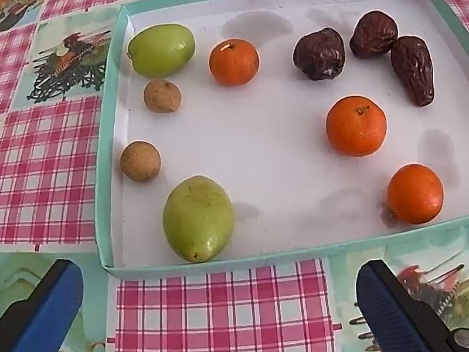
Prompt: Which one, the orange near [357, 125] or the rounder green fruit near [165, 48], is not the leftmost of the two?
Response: the orange

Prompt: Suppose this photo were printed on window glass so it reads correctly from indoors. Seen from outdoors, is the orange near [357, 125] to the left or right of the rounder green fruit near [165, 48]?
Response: left

